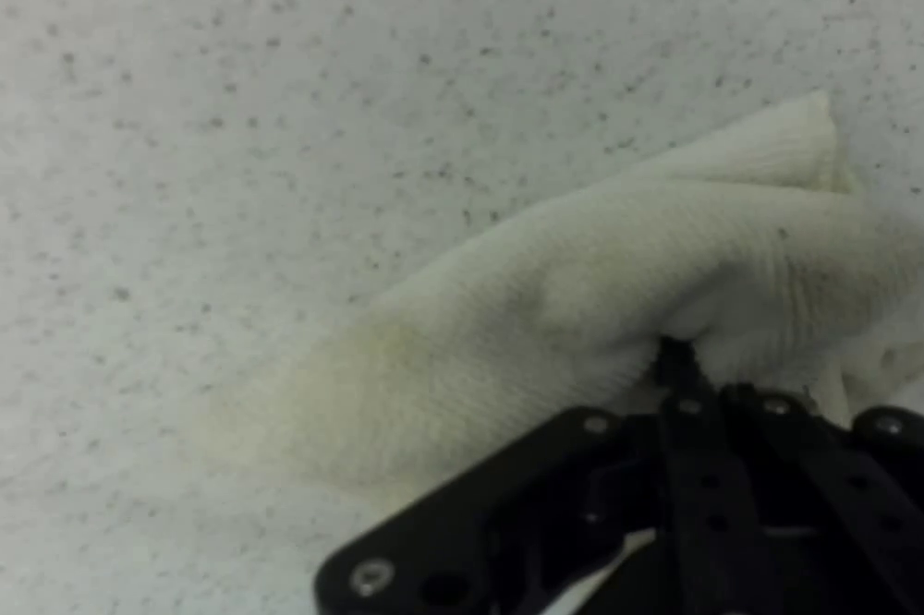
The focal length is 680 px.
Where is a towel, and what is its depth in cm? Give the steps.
Location: (728, 249)
Edge pixels: (297, 475), (913, 221)
Size in pixels = √((913 - 297)² + (475 - 221)²) = 666 px
True size ≈ 15.7 cm
Depth = focal length · true size / size in pixels = 680 · 15.7 / 666 = 16.0 cm
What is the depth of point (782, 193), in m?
0.154
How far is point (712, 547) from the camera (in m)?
0.084
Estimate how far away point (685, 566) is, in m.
0.079
